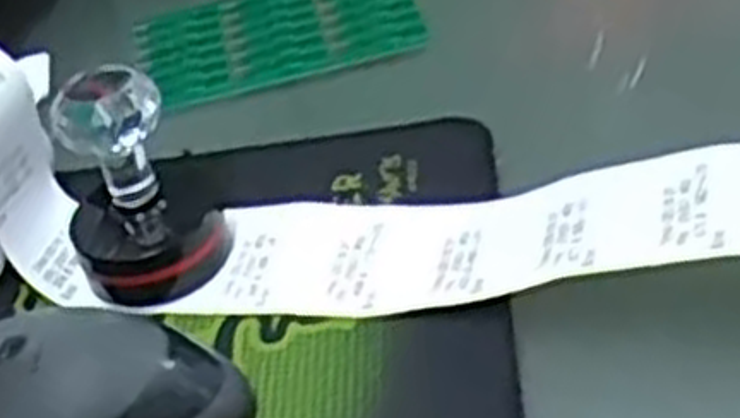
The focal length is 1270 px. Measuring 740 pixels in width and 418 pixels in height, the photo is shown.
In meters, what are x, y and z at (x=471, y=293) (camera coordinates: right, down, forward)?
(0.032, 0.026, 0.401)

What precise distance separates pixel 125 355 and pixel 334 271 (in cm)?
8.5

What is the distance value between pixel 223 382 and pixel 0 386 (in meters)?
0.065

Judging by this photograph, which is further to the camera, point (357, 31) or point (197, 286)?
point (357, 31)

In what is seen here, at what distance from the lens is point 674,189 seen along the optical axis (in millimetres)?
400

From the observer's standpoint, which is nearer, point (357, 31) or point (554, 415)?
point (554, 415)

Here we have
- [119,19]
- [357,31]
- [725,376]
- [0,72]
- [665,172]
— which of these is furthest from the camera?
[119,19]

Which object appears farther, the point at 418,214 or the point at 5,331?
the point at 418,214

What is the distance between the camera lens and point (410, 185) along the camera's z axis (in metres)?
0.461

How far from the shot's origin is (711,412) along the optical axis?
0.350 m

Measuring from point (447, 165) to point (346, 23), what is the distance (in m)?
0.126

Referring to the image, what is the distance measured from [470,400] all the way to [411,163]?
124 mm

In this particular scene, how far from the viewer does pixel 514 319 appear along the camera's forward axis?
1.279 feet

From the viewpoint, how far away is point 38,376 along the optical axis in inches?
14.10

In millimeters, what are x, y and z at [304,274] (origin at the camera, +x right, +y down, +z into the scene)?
(-22, 22, 429)

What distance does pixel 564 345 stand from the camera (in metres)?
0.377

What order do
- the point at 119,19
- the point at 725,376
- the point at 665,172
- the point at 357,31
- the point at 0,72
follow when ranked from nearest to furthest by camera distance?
the point at 725,376
the point at 665,172
the point at 0,72
the point at 357,31
the point at 119,19

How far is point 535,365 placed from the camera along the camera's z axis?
376 millimetres

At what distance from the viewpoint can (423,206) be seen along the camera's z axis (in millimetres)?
447

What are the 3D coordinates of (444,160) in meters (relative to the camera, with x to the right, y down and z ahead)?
(0.027, -0.018, 0.468)

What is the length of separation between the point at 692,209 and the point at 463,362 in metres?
0.082

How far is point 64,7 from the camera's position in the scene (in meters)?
0.672

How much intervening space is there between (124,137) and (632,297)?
0.172 metres
